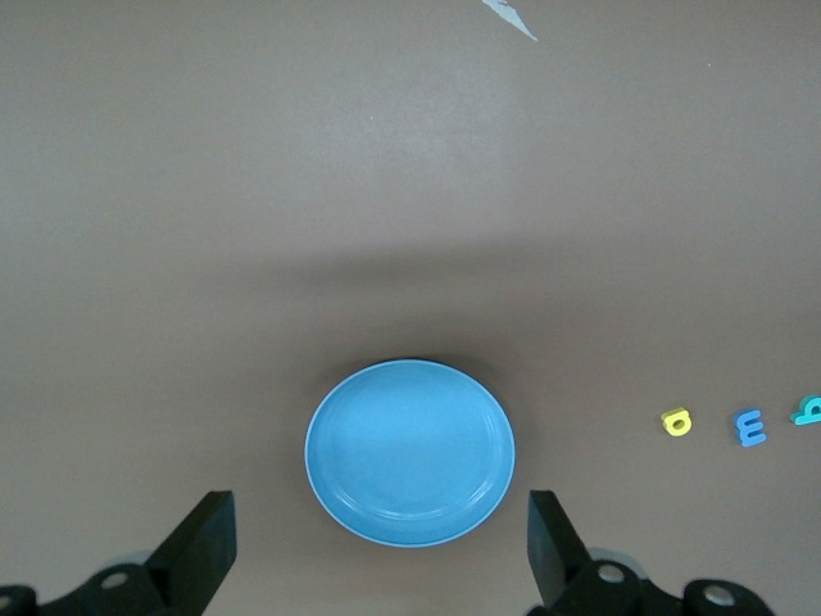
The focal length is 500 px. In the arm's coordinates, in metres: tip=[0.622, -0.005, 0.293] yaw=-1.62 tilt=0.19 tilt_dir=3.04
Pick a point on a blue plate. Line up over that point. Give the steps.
Blue plate: at (412, 452)
Going straight down, the gripper lands at: (405, 291)
Error right in the picture ~ 0.002 m
Error up in the picture ~ -0.160 m
Picture right, in the arm's axes = (cos(yaw), sin(yaw)) = (cos(-1.62), sin(-1.62)) = (-0.049, -0.999)
Picture up, in the arm's axes = (-sin(yaw), cos(yaw)) = (0.999, -0.049)
Move = error right * picture right + error up * picture up = 0.002 * (-0.049, -0.999) + (-0.160) * (0.999, -0.049) = (-0.160, 0.006) m
New position = tip + move = (0.622, -0.005) + (-0.160, 0.006) = (0.462, 0.001) m
Length of the move = sqrt((-0.160)**2 + 0.006**2) = 0.160 m
Lined up before the move (within 0.02 m)? 0.160 >= 0.02, so no
